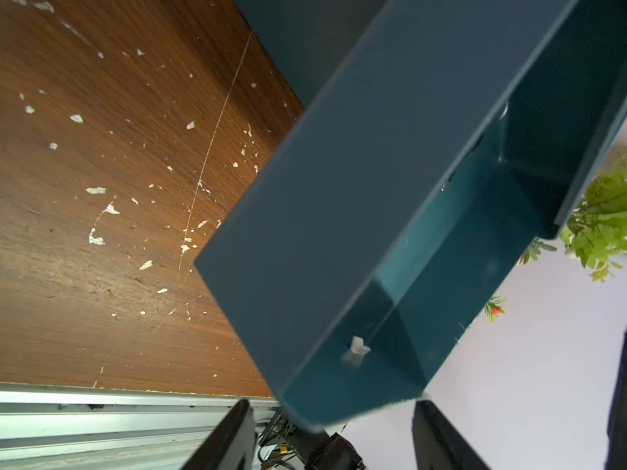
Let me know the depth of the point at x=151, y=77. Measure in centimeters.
It's roughly 18.9 cm from the lens.
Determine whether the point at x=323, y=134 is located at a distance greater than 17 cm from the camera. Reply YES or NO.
NO
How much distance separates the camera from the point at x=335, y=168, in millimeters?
81 mm from the camera.
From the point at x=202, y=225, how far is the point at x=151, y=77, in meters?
It's about 0.106 m.
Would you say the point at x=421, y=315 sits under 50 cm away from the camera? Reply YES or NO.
YES
